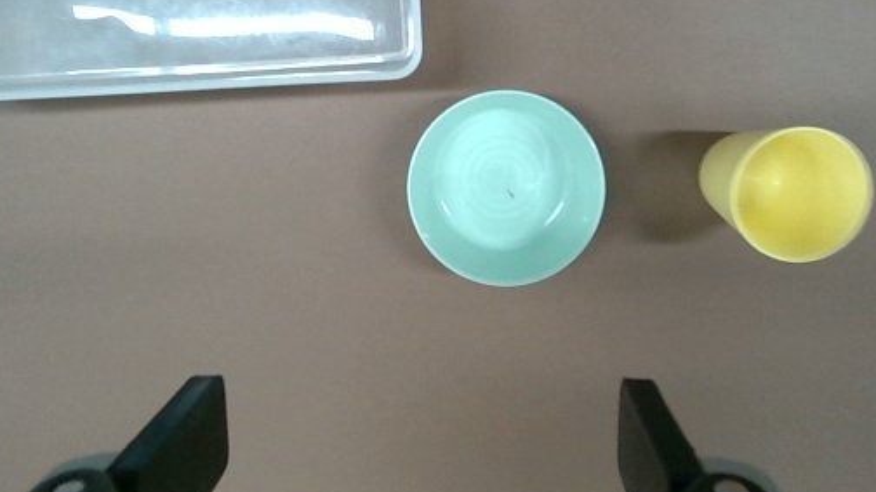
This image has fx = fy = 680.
[request] If the cup were knocked straight sideways toward the closer of the photo's left and right edges, which edge would it head for, right or left?
(A) right (B) left
[reply] (A) right
[request] If the gripper sweeps from the far right of the camera view to the far left, does it pass the cup before or after passing its current position?
(A) after (B) before
[reply] (B) before
